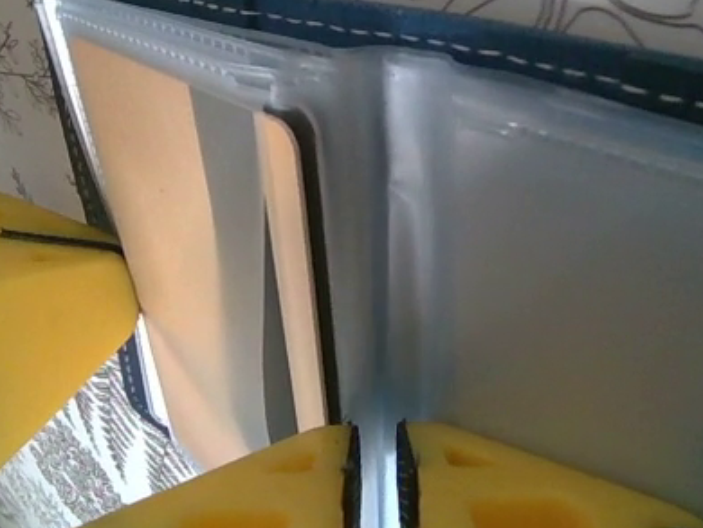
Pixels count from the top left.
Prompt: What's the sideways correction so the jaws line up with the frosted sleeve page seen at (x=655, y=294)?
Response: 1.0 inches to the right

Prompt: Based on the hand-eye camera, up or down to aim at the frosted sleeve page seen at (x=655, y=294)?
Response: up

